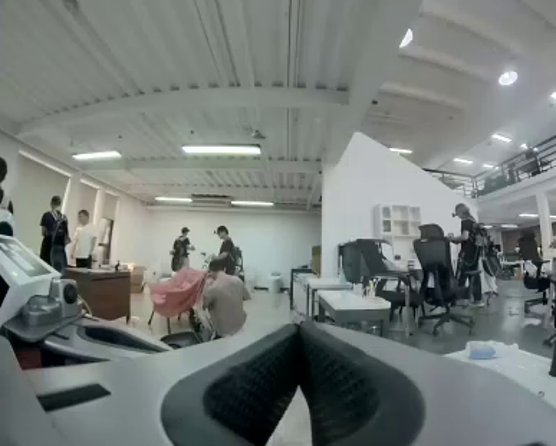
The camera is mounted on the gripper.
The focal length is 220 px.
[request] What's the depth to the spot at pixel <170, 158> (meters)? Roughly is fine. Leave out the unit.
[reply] 4.26
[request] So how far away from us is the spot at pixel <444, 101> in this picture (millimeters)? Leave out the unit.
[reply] 5166
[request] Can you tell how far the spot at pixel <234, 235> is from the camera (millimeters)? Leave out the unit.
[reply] 5724
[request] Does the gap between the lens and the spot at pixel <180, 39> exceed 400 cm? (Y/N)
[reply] N
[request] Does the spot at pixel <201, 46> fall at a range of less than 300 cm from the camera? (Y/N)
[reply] Y
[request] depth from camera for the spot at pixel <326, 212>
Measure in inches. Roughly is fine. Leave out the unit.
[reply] 143
